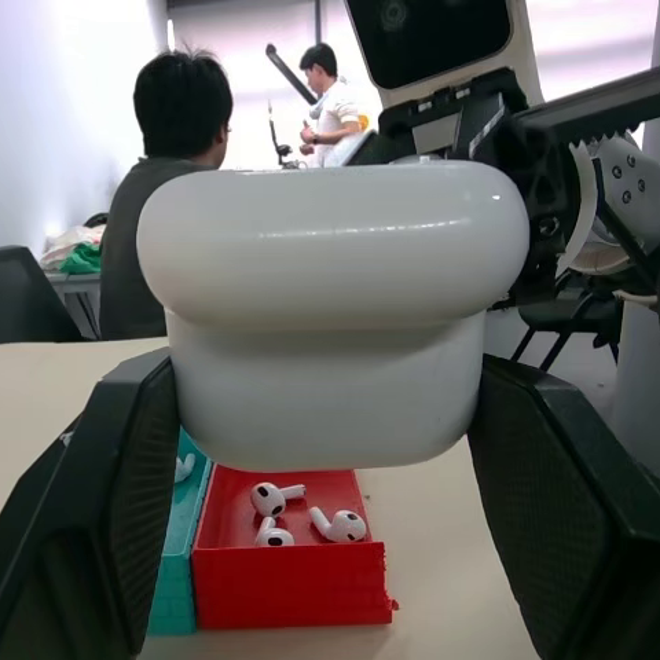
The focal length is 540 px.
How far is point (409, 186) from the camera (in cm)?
7.6
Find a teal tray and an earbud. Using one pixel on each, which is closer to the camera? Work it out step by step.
Teal tray: pixel (172, 612), depth: about 21.8 cm
Earbud: pixel (347, 528), depth: about 25.8 cm
Compare the depths: 21.8 < 25.8
Answer: teal tray
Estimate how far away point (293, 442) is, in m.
0.09
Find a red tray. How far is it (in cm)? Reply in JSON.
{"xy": [314, 583], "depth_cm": 21.2}
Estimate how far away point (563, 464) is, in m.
0.06
